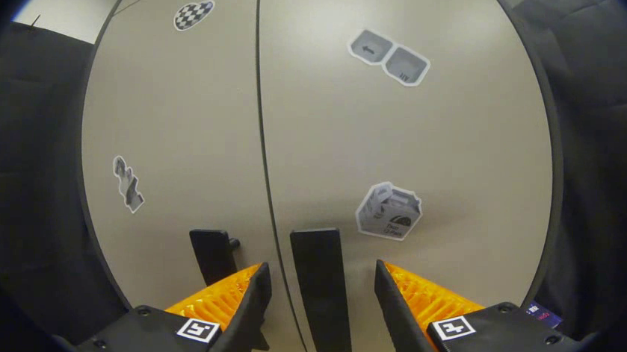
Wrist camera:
measured depth of the cabinet near (x=320, y=137):
7in
point (x=461, y=233) range from camera:
6in
further back: point (x=192, y=320) or point (x=451, y=231):
point (x=451, y=231)
